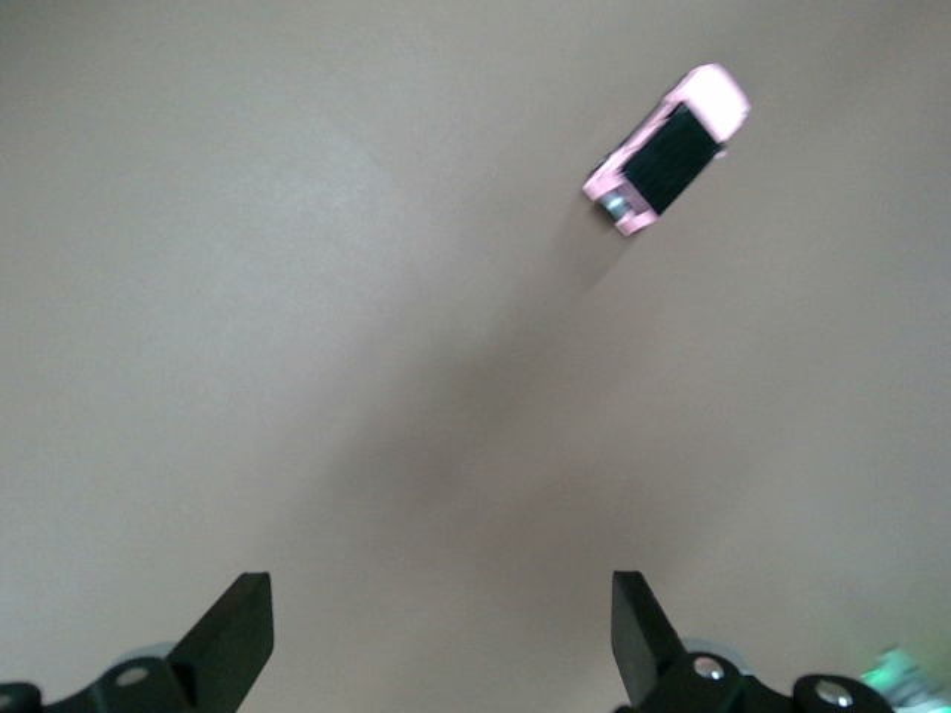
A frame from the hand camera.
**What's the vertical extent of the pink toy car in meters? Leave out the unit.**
0.039

